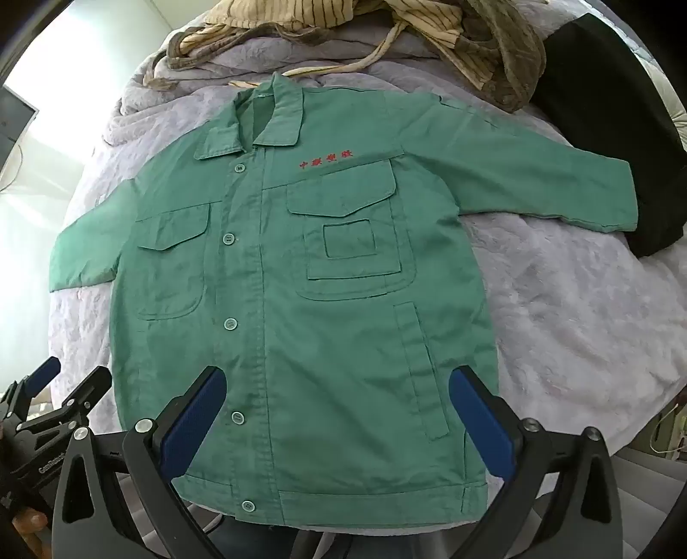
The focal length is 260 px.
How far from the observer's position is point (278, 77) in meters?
0.32

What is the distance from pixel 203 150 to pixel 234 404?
367mm

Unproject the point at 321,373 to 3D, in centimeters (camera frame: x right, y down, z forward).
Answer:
(-1.5, 8.3, 24.4)

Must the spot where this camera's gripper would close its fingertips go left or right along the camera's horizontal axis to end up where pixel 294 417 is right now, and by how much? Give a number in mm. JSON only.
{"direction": "left", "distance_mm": 43}

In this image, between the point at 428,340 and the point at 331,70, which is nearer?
the point at 428,340

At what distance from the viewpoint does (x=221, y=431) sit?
24.0cm

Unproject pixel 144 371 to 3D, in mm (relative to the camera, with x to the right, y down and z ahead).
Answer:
(-262, 115, 274)

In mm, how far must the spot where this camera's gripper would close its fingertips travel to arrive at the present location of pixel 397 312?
132

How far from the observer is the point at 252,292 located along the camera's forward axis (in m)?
0.28

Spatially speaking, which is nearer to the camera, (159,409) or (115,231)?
(159,409)

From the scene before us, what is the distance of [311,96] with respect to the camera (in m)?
0.33

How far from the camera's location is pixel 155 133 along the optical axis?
400 mm

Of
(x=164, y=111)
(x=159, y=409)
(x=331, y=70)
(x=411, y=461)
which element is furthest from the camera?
(x=164, y=111)

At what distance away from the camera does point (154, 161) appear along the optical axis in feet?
1.20

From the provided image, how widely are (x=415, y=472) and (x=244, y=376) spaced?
199mm

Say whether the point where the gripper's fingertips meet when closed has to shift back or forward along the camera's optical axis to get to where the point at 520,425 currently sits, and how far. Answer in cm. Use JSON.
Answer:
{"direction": "back", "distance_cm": 7.3}

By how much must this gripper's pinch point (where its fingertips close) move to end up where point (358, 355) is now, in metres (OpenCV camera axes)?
(0.019, 0.028, 0.115)

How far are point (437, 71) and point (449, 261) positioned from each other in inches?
14.54

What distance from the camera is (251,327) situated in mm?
269

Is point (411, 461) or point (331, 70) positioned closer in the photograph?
point (411, 461)

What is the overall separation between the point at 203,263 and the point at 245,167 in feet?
0.47

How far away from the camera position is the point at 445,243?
0.25 meters

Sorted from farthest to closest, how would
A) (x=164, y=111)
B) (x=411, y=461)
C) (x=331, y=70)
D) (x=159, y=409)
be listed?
(x=164, y=111) > (x=331, y=70) > (x=159, y=409) > (x=411, y=461)

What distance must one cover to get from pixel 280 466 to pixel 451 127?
0.44m

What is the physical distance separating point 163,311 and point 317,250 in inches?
8.63

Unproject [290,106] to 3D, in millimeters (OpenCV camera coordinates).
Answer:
(-72, -277, 332)

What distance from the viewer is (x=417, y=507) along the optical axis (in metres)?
0.18
